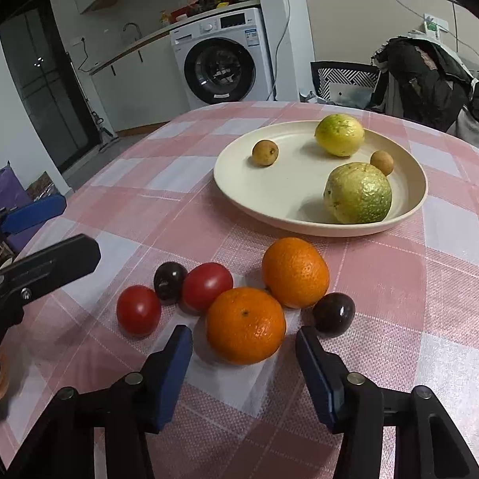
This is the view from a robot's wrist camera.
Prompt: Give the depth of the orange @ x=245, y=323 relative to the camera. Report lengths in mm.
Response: 108mm

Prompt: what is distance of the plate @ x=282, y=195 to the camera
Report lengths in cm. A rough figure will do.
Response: 20cm

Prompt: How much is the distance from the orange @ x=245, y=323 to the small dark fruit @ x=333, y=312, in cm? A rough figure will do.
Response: 4cm

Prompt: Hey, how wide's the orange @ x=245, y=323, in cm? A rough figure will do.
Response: 4cm

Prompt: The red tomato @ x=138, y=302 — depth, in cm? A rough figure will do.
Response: 13cm

